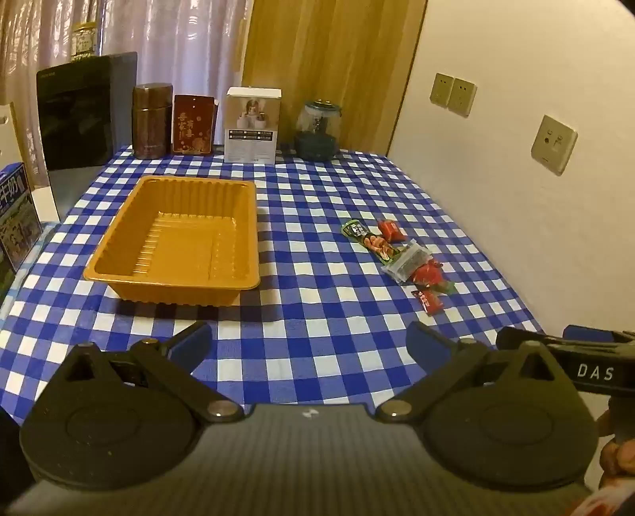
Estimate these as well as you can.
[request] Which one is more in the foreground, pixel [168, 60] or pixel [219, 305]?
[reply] pixel [219, 305]
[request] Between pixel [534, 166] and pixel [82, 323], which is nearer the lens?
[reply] pixel [82, 323]
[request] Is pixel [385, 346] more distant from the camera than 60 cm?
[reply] Nope.
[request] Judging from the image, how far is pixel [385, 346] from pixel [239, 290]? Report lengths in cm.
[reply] 19.8
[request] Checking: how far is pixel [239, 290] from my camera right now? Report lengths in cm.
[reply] 32.1
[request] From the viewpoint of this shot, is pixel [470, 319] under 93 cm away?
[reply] Yep.
